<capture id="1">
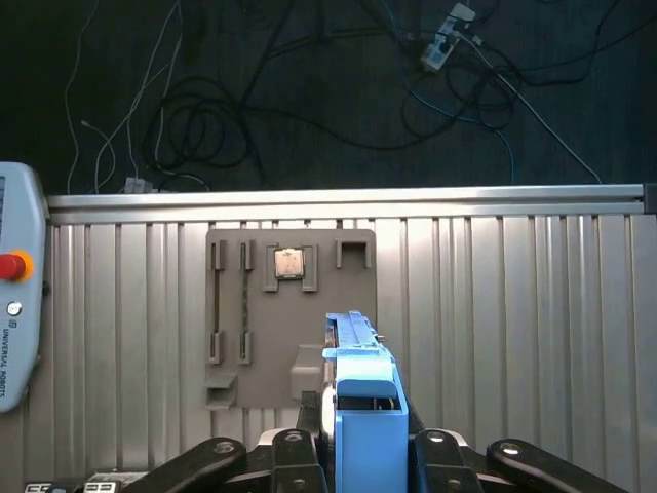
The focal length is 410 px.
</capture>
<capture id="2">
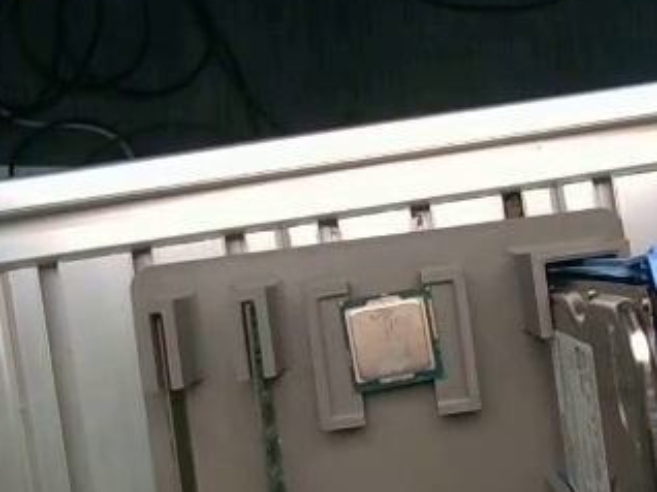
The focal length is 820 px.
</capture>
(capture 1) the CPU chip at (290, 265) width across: 0.033 meters.
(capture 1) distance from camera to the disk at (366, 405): 0.119 meters.
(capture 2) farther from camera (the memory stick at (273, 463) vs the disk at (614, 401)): The memory stick.
